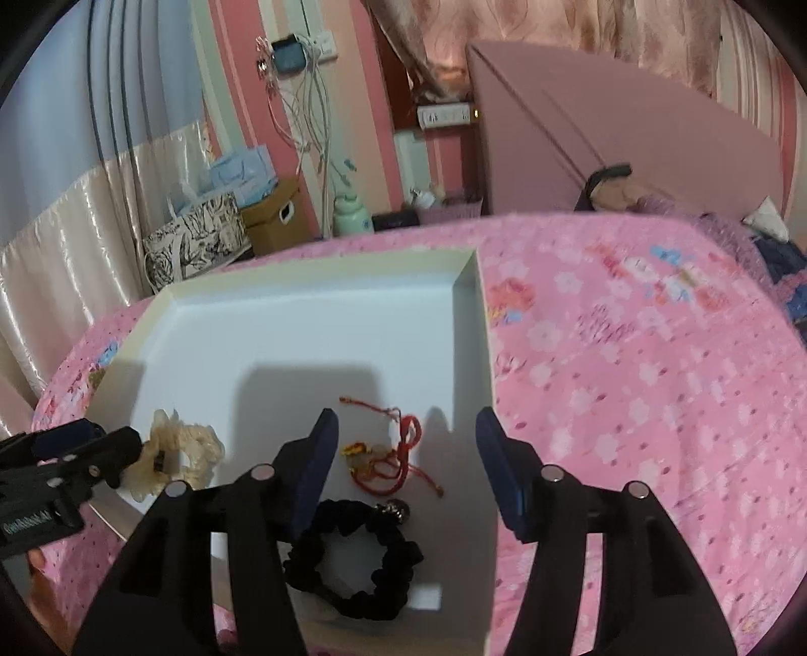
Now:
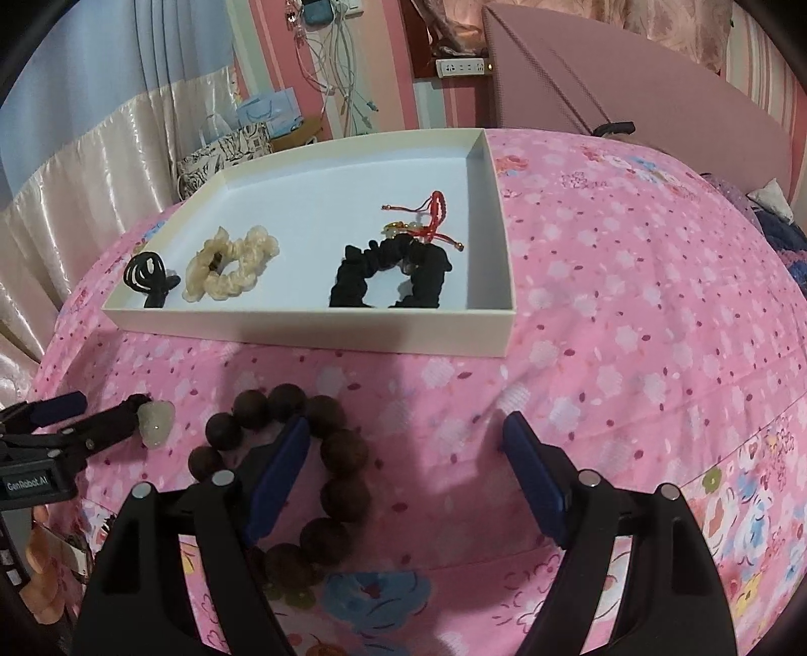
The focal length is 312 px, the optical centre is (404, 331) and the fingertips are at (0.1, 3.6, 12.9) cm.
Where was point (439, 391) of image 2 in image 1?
out of view
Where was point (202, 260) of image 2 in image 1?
[149, 452]
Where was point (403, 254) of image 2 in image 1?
[366, 519]
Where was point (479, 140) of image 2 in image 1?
[469, 264]
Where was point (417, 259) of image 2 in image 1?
[381, 533]
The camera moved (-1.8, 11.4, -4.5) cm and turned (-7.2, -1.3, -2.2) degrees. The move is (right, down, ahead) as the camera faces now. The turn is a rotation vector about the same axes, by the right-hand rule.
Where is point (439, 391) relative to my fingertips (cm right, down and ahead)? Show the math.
In image 1: out of view, so can't triangulate
Estimated depth: about 13.6 cm
Right of the camera = (x - centre x) * depth / focal length = (439 - 404) * 13.6 / 312 = 1.5 cm
Down from the camera = (y - centre y) * depth / focal length = (391 - 331) * 13.6 / 312 = 2.6 cm
Offset = (right, down, depth) - fingertips = (1.5, 2.6, 13.6) - (0.1, 3.6, 12.9) = (1.4, -1.0, 0.7) cm
Between the fingers? maybe
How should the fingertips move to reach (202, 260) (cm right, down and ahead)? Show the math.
In image 1: (149, 452)
Lens distortion: too large to triangulate
Estimated depth: about 18.9 cm
Right of the camera: about -14.8 cm
Down from the camera: about -5.2 cm
Offset = (right, down, depth) - fingertips = (-14.8, -5.2, 18.9) - (0.1, 3.6, 12.9) = (-14.9, -8.8, 6.0) cm
Between the fingers? no
